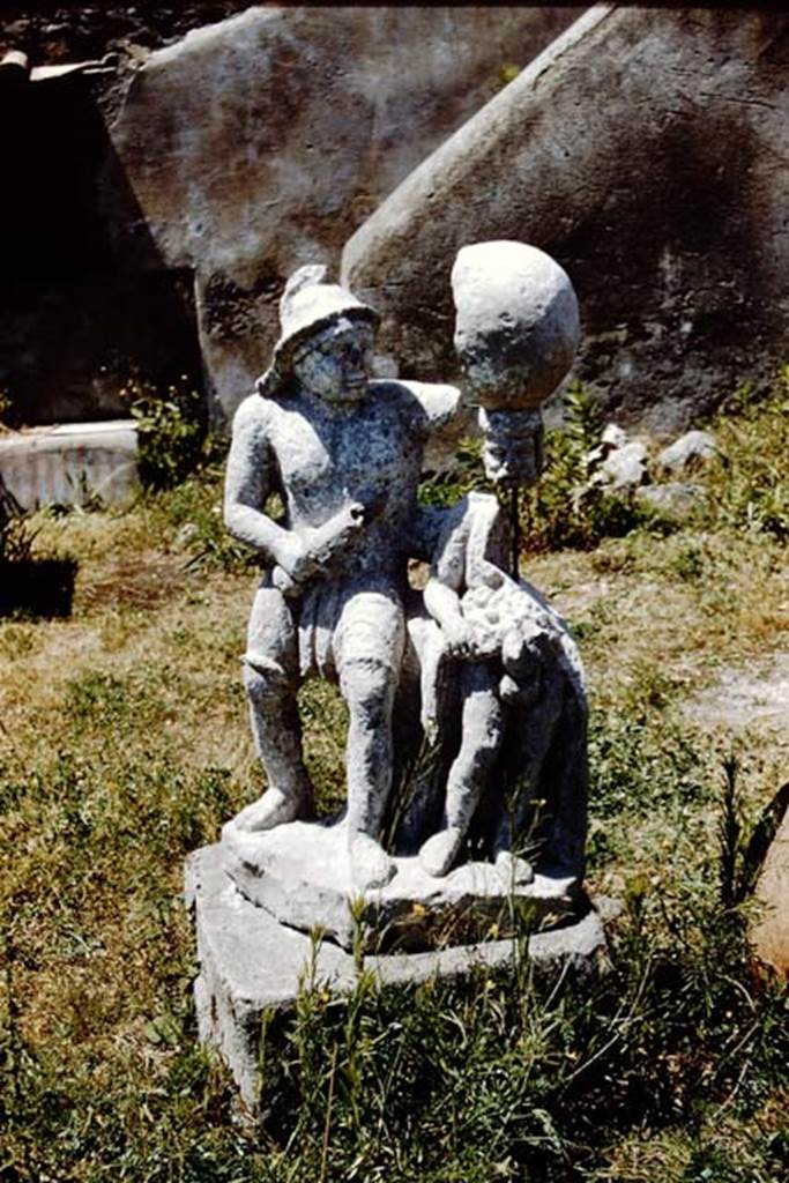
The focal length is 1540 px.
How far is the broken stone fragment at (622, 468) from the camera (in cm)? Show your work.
Opposite edges: (596, 473), (646, 473)
Real size ~ 25.6 cm
Apparent size = 646 - 596 = 50 px
Depth = focal length * real size / apparent size = 1540 * 25.6 / 50 = 788.5 cm
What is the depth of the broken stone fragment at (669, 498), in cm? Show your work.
Opposite edges: (636, 499), (703, 490)
Real size ~ 33.3 cm
Apparent size = sqrt((703 - 636)**2 + (499 - 490)**2) = 68 px
Depth = focal length * real size / apparent size = 1540 * 33.3 / 68 = 754.1 cm
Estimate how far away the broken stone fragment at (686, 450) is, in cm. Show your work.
Opposite edges: (656, 460), (715, 440)
Real size ~ 32.8 cm
Apparent size = sqrt((715 - 656)**2 + (460 - 440)**2) = 62 px
Depth = focal length * real size / apparent size = 1540 * 32.8 / 62 = 814.7 cm
